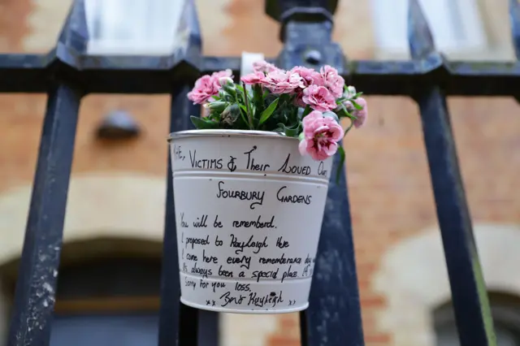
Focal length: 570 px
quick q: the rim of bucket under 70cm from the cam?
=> Yes
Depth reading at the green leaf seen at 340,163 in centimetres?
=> Approximately 47.9cm
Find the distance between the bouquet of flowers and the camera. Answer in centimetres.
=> Approximately 46.5cm
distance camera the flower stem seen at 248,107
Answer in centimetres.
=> Approximately 45.3cm
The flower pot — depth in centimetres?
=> Approximately 44.6cm
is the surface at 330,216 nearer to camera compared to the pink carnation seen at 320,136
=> No
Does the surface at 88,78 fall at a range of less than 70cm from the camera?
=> Yes
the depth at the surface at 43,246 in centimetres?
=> Approximately 47.0cm
